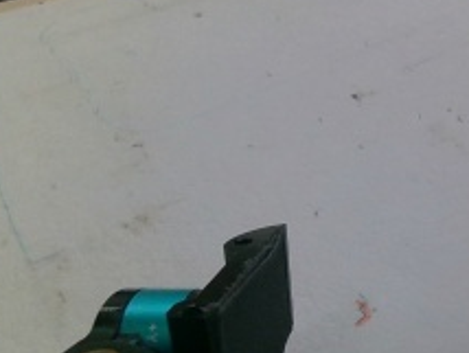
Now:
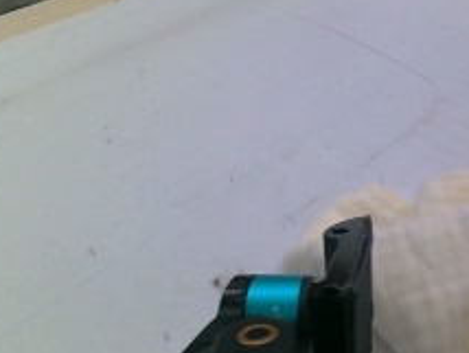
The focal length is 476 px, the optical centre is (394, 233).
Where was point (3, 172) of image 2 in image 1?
[206, 33]
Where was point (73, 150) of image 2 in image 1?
[252, 24]
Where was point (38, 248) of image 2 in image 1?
[232, 72]
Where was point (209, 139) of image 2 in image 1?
[348, 24]
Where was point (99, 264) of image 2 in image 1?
[273, 83]
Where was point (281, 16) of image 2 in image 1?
out of view
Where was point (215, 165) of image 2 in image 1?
[353, 39]
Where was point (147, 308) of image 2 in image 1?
[306, 106]
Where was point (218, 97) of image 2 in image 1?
[354, 2]
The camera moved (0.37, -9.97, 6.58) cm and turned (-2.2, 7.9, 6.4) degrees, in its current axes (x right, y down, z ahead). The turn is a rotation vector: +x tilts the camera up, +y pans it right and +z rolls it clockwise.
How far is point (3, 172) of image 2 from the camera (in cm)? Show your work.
Same point in image 1: (206, 33)
Lens distortion: too large to triangulate
Depth by eye ≈ 22.4 cm
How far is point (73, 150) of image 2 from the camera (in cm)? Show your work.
Same point in image 1: (252, 24)
Lens distortion: small
Without the rotation = (252, 24) rotated by (2.2, -7.9, -6.4) degrees = (148, 11)
Parallax in y = 11 - 150 = -139 px
Pixels from centre = 11 - 233 = -222 px
Depth = (focal length × move down - pixels from centre × move ahead) / parallax = (476 × (-9.97) - (-222) × 6.58) / (-139) = (-4745.72 - (-1460.76)) / (-139) = -3284.96 / (-139) = 23.6 cm
